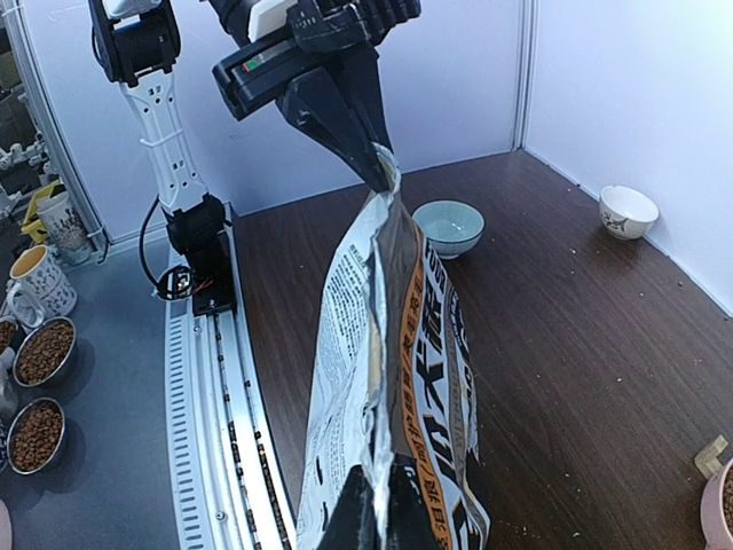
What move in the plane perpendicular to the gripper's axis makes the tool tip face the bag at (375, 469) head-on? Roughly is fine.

Left 1 millimeter, then up 14 millimeters.

